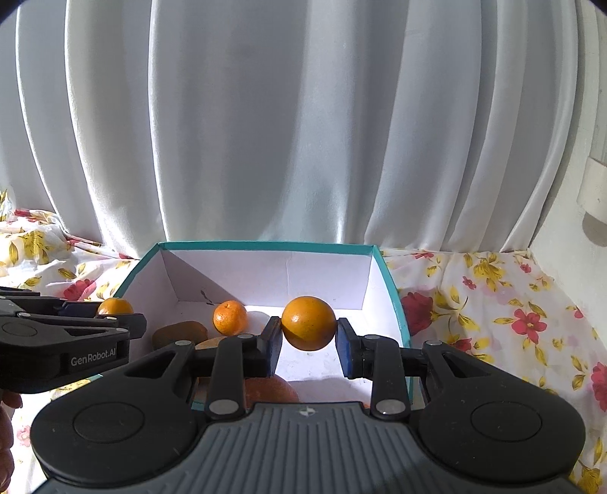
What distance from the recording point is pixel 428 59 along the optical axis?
0.290 meters

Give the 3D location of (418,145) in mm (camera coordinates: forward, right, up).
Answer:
(372, 164, 162)

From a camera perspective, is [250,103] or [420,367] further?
[250,103]

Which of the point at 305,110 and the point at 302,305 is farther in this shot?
the point at 305,110

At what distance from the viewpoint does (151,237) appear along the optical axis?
460mm

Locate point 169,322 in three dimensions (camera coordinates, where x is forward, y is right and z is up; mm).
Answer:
(364, -196, -95)

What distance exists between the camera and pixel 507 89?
0.953ft

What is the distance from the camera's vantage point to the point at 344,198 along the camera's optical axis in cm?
43.1

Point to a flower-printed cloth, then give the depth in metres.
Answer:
(494, 303), 0.383 metres

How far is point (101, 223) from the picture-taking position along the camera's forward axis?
0.465m

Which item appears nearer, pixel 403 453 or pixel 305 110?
pixel 403 453

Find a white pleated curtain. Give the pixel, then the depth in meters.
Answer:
(303,132), 0.375 meters

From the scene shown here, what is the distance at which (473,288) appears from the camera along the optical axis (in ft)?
1.357

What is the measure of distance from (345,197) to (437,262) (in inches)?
8.14

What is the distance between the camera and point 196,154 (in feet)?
1.220

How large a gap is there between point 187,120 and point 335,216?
27.2 centimetres

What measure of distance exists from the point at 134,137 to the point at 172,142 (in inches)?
2.98

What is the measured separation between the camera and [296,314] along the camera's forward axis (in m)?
0.134

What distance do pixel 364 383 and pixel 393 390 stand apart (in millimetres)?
259
